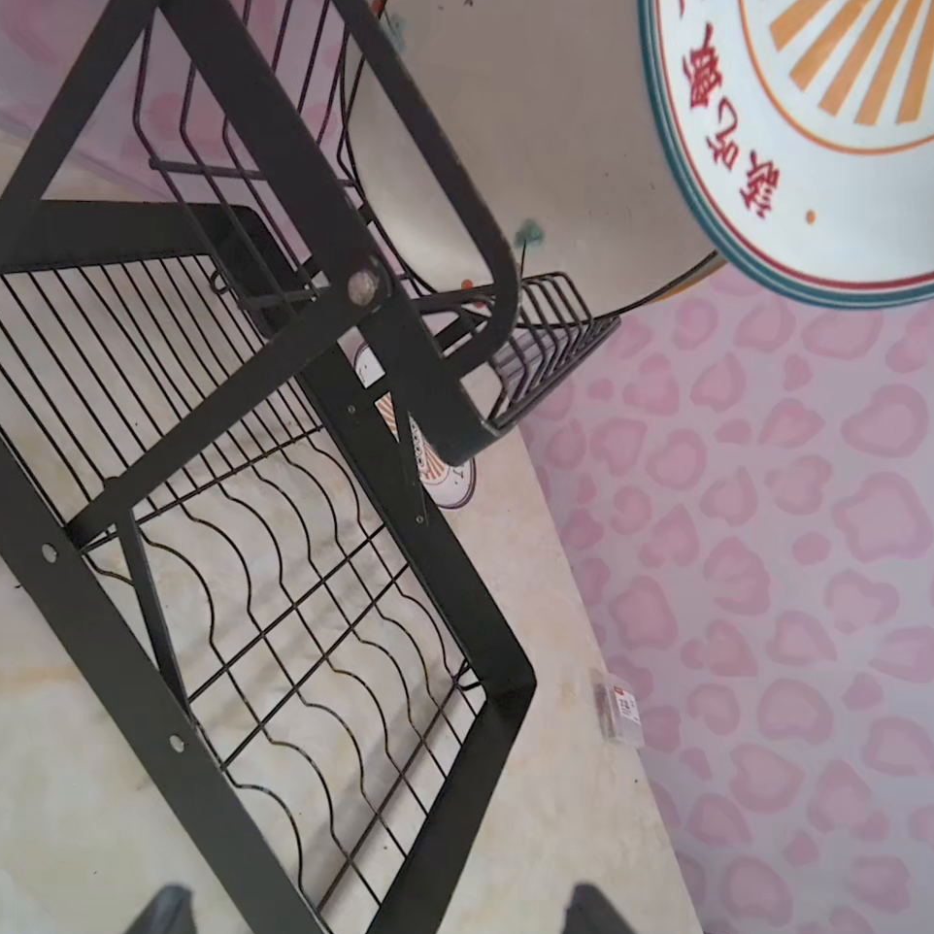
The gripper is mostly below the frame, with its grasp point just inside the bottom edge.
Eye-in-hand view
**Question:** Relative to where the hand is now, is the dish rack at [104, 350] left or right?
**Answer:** left

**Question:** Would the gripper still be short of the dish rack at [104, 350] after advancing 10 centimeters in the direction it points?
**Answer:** yep

